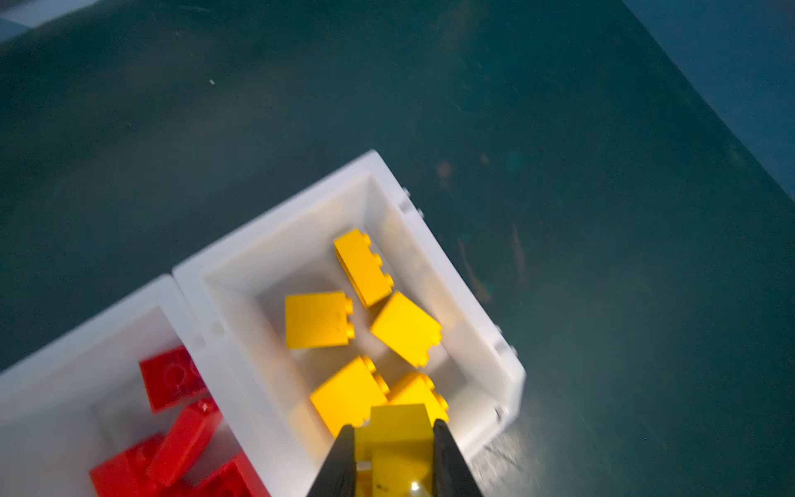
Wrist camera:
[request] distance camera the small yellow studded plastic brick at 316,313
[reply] 0.179 m
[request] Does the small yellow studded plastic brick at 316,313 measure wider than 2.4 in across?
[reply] no
